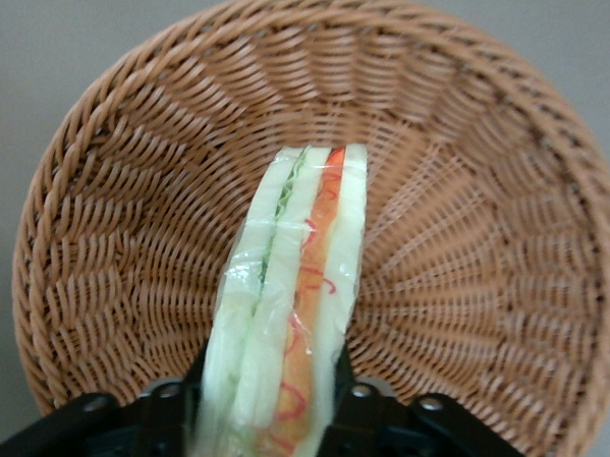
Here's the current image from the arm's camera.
Of the sandwich at (289, 307) and the spot at (547, 134), which one is farther from the camera?
Answer:
The spot at (547, 134).
Of the spot at (553, 113) and the spot at (71, 366), which one is farther from the camera?
Answer:
The spot at (71, 366).
Of the spot at (116, 153) and the spot at (273, 309), which one is farther from the camera?
Answer:
The spot at (116, 153).
How far from the camera would you say the spot at (523, 16) is? A rough figure will do.
Answer:
8 inches.
is the camera less than 4.3 inches away from the spot at (124, 158)
Answer:
No.
Compute the norm of the vector from the sandwich at (289, 307) to the spot at (553, 113). A rough figure will do.
Answer:
5 inches.
